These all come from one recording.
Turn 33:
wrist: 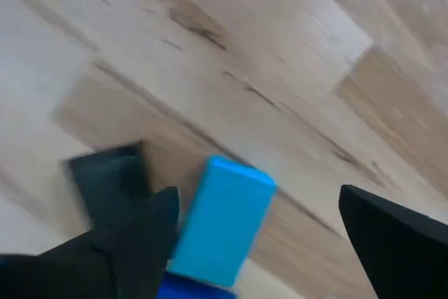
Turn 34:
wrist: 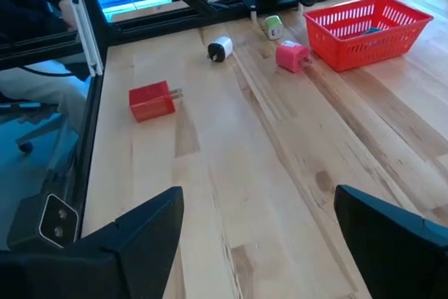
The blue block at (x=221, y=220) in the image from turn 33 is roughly 35 millimetres across.
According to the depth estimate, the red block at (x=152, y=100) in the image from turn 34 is 361 millimetres from the camera.
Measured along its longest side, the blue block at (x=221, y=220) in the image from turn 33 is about 64 millimetres.
